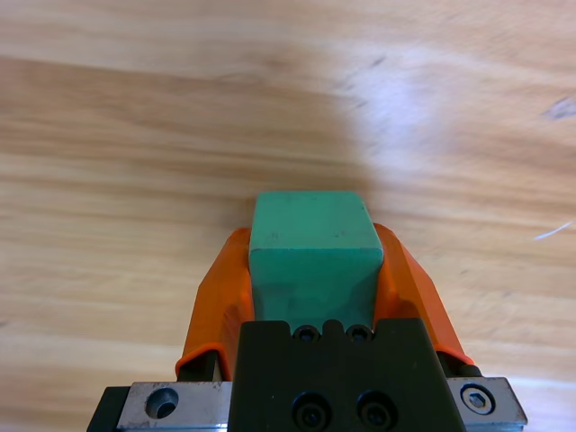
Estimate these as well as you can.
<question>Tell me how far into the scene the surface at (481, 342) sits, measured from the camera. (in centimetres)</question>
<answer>About 18.5cm</answer>
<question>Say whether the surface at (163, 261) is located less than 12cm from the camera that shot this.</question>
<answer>No</answer>
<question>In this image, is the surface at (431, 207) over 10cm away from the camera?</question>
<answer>Yes</answer>
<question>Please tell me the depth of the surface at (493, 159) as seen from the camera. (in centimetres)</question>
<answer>About 13.4cm</answer>
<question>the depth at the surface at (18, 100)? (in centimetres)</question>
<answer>About 12.7cm</answer>
